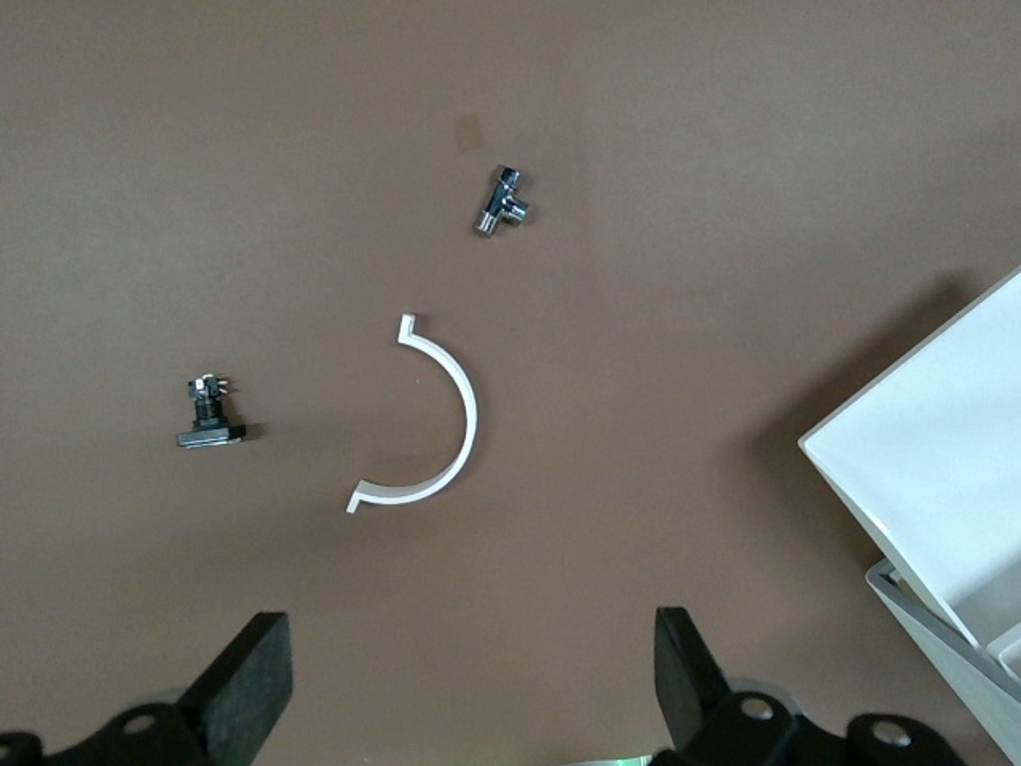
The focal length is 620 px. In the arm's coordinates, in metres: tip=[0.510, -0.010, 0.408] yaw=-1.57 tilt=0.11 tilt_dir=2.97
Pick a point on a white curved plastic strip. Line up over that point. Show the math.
White curved plastic strip: pixel (367, 493)
Going straight down, the gripper lands at: (512, 371)
Offset right in the image ≈ -0.138 m
Offset up in the image ≈ -0.112 m
Image right, in the arm's axes = (cos(yaw), sin(yaw)) = (cos(-1.57), sin(-1.57)) = (0.001, -1.000)
Image up, in the arm's axes = (-sin(yaw), cos(yaw)) = (1.000, 0.001)
Move = offset right × image right + offset up × image up = -0.138 × (0.001, -1.000) + (-0.112) × (1.000, 0.001) = (-0.112, 0.138) m
Target = tip + move = (0.510, -0.010) + (-0.112, 0.138) = (0.398, 0.128) m
Distance to move = √((-0.112)² + 0.138²) = 0.178 m
Lined up to begin with (within 0.02 m)? 0.178 ≥ 0.02, so no
